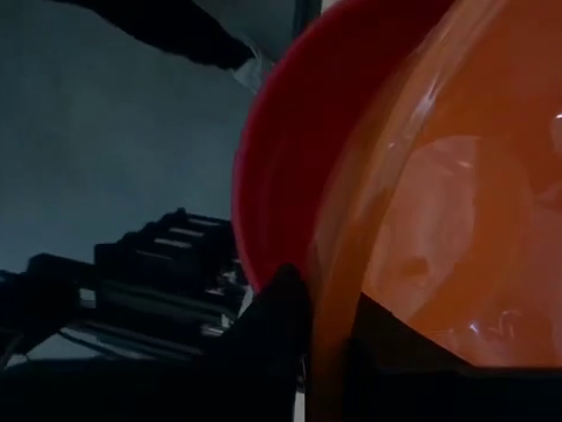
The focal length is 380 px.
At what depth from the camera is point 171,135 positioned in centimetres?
128.5

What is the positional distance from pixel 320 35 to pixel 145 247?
1.024 ft

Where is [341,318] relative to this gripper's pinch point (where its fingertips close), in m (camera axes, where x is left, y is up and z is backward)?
(-0.005, -0.002, 0.035)

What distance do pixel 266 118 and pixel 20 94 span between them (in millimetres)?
1571

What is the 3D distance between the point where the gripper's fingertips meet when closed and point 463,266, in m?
0.10

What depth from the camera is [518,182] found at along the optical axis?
6.74 inches

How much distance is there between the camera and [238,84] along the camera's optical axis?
3.879 feet

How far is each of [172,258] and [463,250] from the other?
31.8 centimetres

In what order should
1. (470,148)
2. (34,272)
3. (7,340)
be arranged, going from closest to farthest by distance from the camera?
(470,148)
(7,340)
(34,272)

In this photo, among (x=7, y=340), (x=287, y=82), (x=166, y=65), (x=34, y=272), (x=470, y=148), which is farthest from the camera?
(x=166, y=65)

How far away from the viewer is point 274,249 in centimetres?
26.4

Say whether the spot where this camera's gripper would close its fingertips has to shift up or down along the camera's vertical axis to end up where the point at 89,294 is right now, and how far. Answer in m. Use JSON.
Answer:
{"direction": "down", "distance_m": 0.072}

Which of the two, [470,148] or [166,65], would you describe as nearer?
[470,148]

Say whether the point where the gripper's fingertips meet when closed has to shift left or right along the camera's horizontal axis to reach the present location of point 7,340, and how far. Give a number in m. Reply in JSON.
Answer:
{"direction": "left", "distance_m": 0.255}

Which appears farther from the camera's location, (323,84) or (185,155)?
(185,155)

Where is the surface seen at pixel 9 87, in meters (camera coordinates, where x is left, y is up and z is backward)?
(1.037, 0.473, -1.405)

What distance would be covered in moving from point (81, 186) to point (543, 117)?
1553mm

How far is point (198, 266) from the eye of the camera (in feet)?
1.34

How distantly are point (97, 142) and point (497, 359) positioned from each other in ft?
4.78

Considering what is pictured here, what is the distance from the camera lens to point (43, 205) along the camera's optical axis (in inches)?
59.64

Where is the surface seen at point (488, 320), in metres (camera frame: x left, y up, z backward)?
(-0.093, -0.049, -0.171)

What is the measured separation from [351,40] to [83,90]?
1.37 metres

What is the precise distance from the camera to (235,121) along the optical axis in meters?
1.22

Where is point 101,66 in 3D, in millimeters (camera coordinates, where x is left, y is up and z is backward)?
(621, 500, -1284)

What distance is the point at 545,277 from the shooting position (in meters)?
0.17

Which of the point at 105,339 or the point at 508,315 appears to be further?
the point at 105,339

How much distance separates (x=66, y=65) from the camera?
51.86 inches
